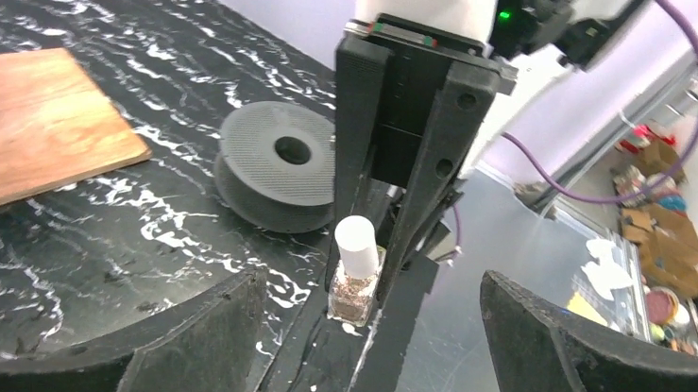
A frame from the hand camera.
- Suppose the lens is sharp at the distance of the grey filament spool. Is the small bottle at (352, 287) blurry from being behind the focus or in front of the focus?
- In front of the focus.
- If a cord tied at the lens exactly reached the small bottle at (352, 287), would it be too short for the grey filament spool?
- Yes.
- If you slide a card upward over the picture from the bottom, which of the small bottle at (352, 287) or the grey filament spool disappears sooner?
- The small bottle.
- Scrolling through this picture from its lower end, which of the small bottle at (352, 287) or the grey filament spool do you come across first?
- The small bottle.
